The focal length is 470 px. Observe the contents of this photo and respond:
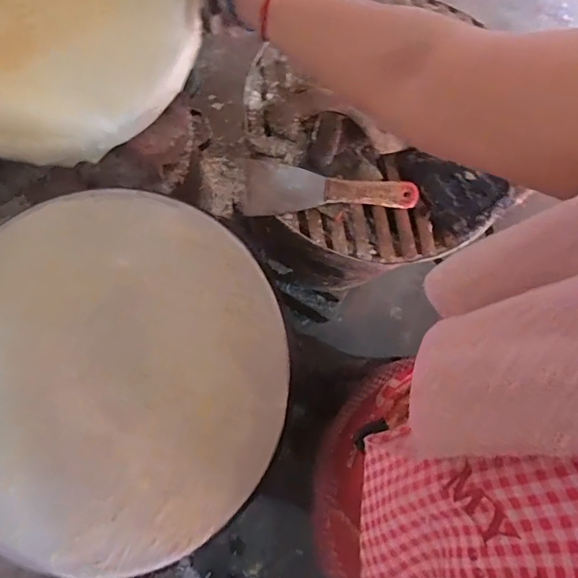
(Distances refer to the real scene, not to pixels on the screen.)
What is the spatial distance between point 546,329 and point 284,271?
0.758 meters

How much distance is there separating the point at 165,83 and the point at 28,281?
28.9cm

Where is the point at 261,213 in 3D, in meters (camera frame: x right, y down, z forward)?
(-0.038, -0.102, 0.616)

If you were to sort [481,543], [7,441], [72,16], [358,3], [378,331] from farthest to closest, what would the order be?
[378,331] > [72,16] > [7,441] > [358,3] > [481,543]

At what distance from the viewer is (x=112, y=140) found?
0.518 metres

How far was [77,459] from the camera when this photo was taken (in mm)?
455

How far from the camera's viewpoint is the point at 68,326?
46.3 cm

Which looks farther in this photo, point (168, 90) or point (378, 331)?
point (378, 331)

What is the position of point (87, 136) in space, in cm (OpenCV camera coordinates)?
(-23.3, -17.7, 50.6)

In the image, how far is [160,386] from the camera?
474 mm

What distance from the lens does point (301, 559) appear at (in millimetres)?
1280

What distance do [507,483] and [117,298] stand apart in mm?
379

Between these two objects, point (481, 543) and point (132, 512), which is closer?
point (481, 543)

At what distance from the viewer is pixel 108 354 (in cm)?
46.8

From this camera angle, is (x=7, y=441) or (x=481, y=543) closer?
(x=481, y=543)

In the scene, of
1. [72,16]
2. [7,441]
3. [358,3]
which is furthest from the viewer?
[72,16]

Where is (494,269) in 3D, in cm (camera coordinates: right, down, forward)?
(10.3, -1.1, 25.3)

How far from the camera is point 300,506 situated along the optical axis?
129.7 cm

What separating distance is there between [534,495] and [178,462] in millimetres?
332

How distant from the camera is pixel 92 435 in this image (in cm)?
45.7

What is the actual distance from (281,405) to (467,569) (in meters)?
0.254

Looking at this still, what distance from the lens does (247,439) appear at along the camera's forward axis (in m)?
0.484

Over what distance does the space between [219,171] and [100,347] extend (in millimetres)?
1035
